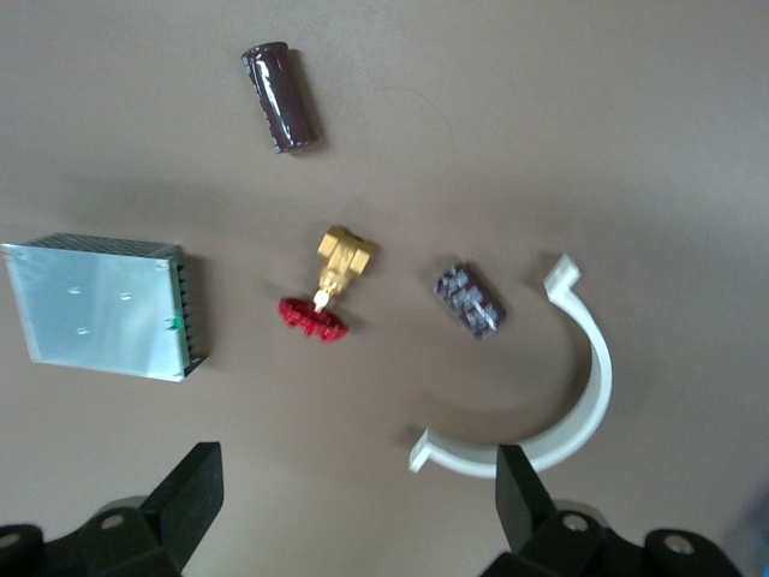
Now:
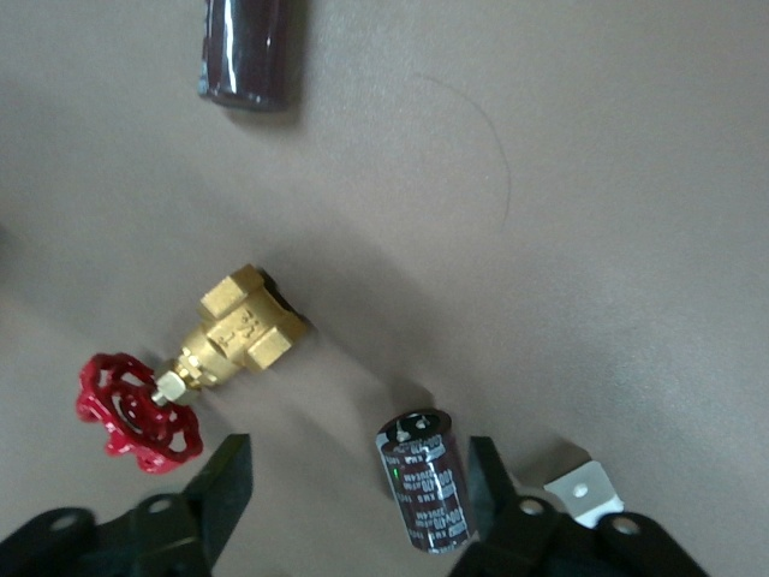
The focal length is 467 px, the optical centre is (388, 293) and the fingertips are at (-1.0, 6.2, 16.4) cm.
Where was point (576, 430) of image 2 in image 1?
[547, 243]
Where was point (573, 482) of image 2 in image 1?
[554, 270]
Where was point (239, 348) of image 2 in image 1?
[345, 267]
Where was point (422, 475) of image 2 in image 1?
[461, 296]
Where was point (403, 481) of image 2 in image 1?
[453, 304]
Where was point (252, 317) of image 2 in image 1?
[345, 249]
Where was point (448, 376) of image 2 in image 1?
[462, 242]
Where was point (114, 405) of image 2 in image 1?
[301, 316]
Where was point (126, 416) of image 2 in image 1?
[307, 321]
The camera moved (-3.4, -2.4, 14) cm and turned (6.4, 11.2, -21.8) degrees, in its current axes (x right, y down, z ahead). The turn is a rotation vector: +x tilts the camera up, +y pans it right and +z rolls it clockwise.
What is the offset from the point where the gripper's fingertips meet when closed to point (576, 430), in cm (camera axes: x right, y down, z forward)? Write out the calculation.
Same point in image 1: (547, 243)
Lens distortion: small
With the camera's turn undone = (547, 243) rotated by (-6.4, -11.2, 21.8) degrees = (450, 338)
Disparity in x = 450 - 576 = -126 px
Pixels from centre = 450 - 388 = 62 px
Depth = (focal length * move right - pixels from centre * move ahead) / disparity = (467 * (-3.4) - 62 * 14) / (-126) = (-1587.8 - 868) / (-126) = -2455.8 / (-126) = 19.5 cm
Right of the camera = (x - centre x) * depth / focal length = (576 - 388) * 19.5 / 467 = 7.9 cm
Down from the camera = (y - centre y) * depth / focal length = (430 - 293) * 19.5 / 467 = 5.7 cm
Offset = (right, down, depth) - fingertips = (7.9, 5.7, 19.5) - (-1.0, 6.2, 16.4) = (8.9, -0.5, 3.1) cm
Between the fingers? no
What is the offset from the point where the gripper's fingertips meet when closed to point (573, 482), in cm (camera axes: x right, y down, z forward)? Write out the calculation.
Same point in image 1: (554, 270)
Lens distortion: small
With the camera's turn undone = (554, 270) rotated by (-6.4, -11.2, 21.8) degrees = (447, 365)
Disparity in x = 447 - 573 = -126 px
Pixels from centre = 447 - 388 = 59 px
Depth = (focal length * move right - pixels from centre * move ahead) / disparity = (467 * (-3.4) - 59 * 14) / (-126) = (-1587.8 - 826) / (-126) = -2413.8 / (-126) = 19.2 cm
Right of the camera = (x - centre x) * depth / focal length = (573 - 388) * 19.2 / 467 = 7.6 cm
Down from the camera = (y - centre y) * depth / focal length = (482 - 293) * 19.2 / 467 = 7.8 cm
Offset = (right, down, depth) - fingertips = (7.6, 7.8, 19.2) - (-1.0, 6.2, 16.4) = (8.6, 1.6, 2.8) cm
Between the fingers? no
